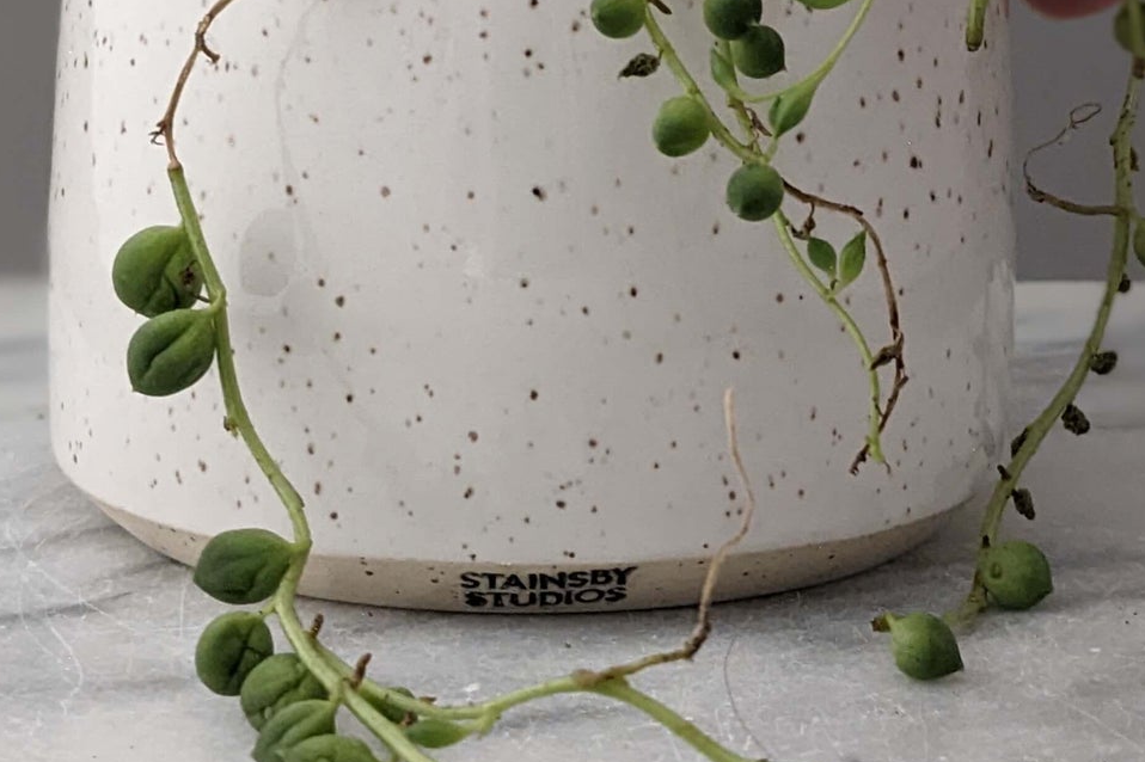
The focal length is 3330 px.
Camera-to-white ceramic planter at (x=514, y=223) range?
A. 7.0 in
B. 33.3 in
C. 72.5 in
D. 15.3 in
D.
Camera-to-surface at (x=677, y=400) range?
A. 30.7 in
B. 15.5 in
B.
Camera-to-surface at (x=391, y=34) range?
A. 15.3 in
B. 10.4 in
A.
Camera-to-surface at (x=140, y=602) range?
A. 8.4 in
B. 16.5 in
B.
